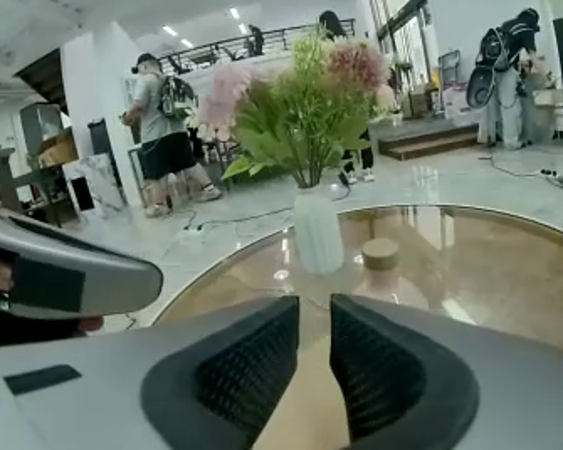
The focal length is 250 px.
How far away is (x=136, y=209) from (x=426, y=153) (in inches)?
140.87

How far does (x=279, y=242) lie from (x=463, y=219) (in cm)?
35.2

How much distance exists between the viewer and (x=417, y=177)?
75.58 inches

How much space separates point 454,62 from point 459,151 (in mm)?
1964

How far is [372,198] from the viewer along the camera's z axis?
5.715 ft

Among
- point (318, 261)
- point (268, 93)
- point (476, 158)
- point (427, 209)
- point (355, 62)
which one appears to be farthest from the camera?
point (476, 158)

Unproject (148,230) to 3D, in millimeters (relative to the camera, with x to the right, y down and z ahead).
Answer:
(-1213, 84, 2261)

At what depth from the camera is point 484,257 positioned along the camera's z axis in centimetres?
31.8

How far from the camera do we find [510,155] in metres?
1.746

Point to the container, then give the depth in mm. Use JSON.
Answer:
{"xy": [378, 254], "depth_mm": 185}

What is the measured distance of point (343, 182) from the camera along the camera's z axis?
2.226m

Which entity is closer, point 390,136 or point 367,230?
point 367,230

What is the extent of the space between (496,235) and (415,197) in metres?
1.374

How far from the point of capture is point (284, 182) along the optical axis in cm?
277.4

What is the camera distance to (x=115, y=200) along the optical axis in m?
3.201

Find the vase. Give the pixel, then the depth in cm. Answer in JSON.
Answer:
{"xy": [316, 230], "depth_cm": 32.8}

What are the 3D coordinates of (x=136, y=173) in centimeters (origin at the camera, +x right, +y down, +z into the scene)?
(-200.0, -63.3, 326.6)

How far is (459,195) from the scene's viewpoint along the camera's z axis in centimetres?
139.5

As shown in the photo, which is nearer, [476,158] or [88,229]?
[476,158]
